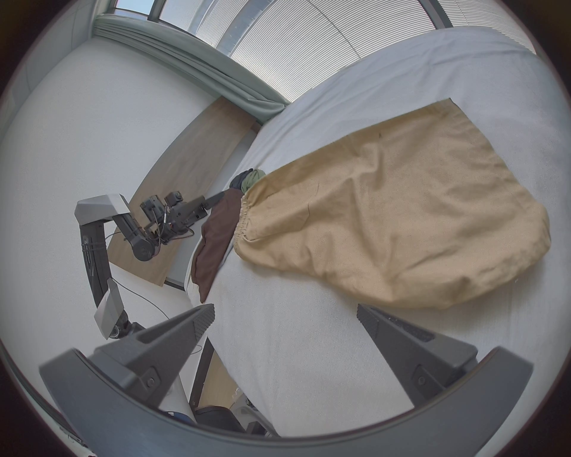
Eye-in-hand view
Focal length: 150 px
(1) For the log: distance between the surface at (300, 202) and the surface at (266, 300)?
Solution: 184 mm
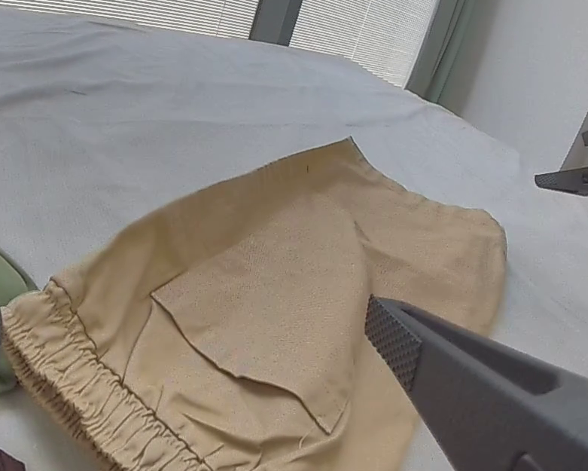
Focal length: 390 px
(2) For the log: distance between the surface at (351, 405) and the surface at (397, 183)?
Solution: 369 mm
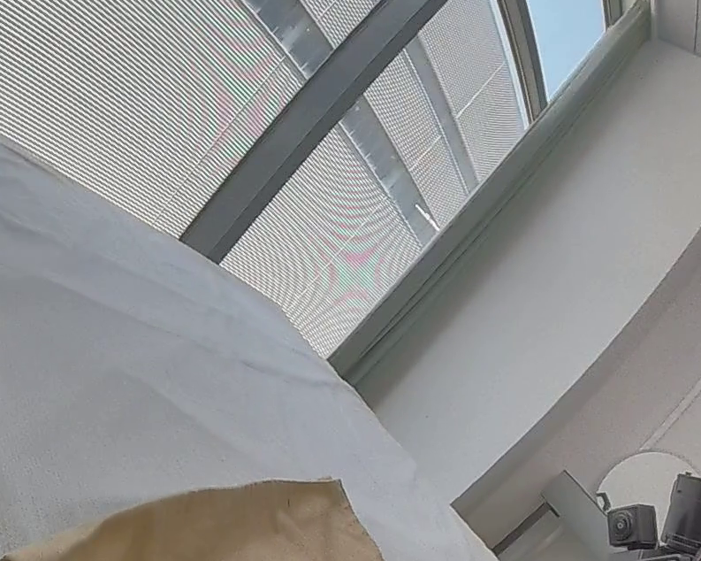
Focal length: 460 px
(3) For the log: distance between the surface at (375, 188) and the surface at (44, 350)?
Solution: 1676 mm
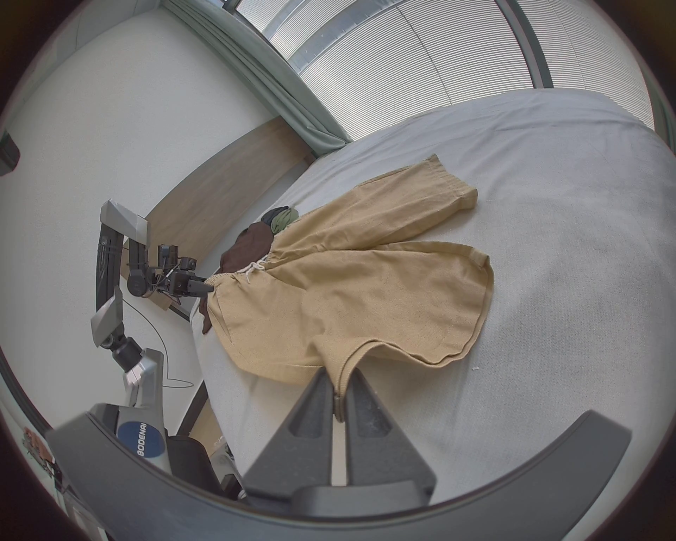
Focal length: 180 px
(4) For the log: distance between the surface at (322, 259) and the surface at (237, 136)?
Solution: 1284 mm
